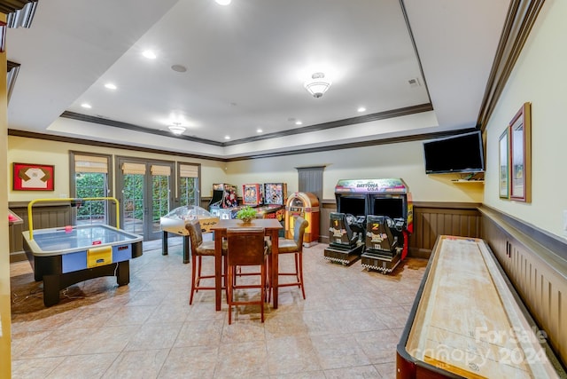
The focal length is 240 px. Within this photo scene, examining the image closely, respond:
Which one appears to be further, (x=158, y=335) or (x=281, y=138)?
(x=281, y=138)

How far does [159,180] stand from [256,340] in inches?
232

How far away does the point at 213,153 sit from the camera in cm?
757

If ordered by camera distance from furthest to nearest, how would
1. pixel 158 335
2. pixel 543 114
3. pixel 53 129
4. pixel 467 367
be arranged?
pixel 53 129 > pixel 158 335 > pixel 543 114 > pixel 467 367

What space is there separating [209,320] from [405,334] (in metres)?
2.26

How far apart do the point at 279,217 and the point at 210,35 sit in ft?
16.0

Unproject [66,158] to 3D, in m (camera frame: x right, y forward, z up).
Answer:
(-4.79, 5.21, 0.69)

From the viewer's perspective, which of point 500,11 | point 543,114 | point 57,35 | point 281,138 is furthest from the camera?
point 281,138

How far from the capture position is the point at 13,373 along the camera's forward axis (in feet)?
6.14

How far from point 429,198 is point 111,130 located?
7.13 meters

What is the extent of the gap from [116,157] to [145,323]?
4.89m

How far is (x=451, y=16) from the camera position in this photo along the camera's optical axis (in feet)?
5.22

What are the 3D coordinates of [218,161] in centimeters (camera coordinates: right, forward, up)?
(-236, 853, 100)

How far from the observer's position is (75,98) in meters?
3.05

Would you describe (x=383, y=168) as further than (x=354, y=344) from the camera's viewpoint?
Yes

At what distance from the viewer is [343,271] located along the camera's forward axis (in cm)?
422

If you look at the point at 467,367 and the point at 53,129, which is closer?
the point at 467,367

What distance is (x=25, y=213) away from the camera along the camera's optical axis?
15.8 feet

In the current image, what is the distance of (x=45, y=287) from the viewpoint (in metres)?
2.93

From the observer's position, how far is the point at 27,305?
118 inches

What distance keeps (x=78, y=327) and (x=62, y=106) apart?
295 cm

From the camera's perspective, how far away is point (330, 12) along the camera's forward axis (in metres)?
2.03

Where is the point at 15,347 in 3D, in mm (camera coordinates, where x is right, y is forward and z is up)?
(-2491, 2188, -1466)
